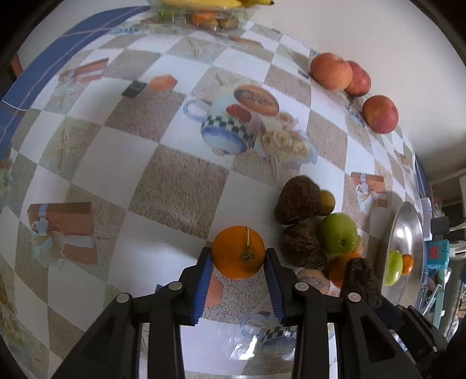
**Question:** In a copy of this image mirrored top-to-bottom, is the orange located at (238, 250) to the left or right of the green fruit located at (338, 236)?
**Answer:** Left.

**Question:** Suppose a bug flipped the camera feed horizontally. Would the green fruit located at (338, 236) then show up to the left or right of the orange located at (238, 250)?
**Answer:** Left.

